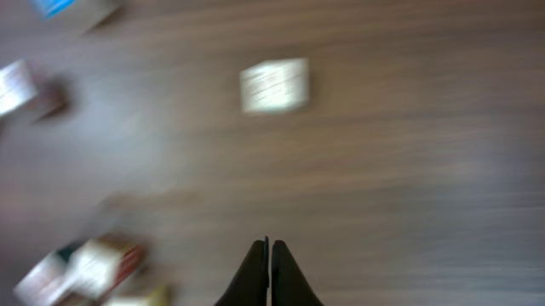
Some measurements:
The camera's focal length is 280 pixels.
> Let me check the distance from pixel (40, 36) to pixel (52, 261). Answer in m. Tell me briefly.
About 0.185m apart.
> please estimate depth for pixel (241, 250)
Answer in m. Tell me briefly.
About 0.224m from the camera.
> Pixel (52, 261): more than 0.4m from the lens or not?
Nope
